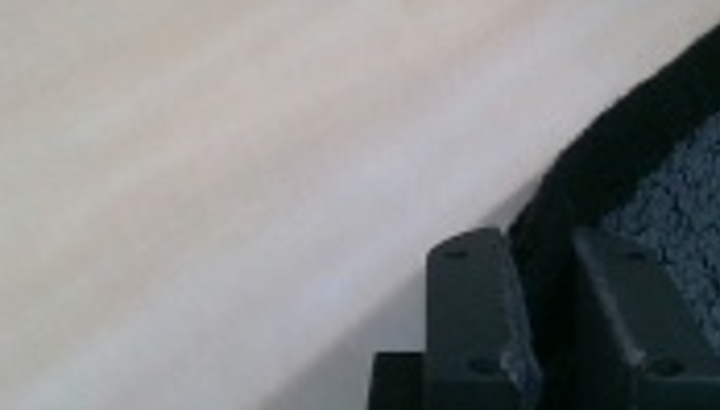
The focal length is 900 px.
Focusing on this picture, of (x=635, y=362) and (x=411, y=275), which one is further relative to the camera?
(x=411, y=275)

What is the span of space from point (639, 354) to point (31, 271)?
0.113 metres

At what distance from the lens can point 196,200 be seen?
167mm

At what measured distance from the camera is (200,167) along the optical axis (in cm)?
17.1

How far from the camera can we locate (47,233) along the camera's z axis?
162mm

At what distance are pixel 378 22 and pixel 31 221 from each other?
0.080 metres

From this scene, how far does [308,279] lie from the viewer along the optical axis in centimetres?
15.7

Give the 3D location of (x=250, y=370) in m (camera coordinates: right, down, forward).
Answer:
(-0.017, 0.027, 0.147)

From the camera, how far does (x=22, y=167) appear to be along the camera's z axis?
17.1 cm

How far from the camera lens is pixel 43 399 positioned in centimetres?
14.4

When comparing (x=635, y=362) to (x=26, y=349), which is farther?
(x=26, y=349)

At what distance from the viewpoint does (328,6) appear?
0.197 meters

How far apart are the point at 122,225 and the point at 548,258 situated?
7.7 centimetres

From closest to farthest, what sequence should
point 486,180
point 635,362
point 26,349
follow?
point 635,362, point 26,349, point 486,180

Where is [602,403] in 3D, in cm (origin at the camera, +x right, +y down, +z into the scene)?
(2.3, 1.9, 8.3)

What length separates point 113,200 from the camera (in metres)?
0.167

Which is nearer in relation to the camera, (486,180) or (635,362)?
(635,362)

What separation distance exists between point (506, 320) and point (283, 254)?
76mm

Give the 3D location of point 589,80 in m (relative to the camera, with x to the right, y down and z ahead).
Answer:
(0.048, -0.026, 0.186)

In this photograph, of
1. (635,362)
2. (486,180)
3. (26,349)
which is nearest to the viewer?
(635,362)

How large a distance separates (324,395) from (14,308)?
5.3 centimetres

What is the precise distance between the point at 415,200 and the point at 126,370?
0.058 m

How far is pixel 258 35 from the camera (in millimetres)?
192
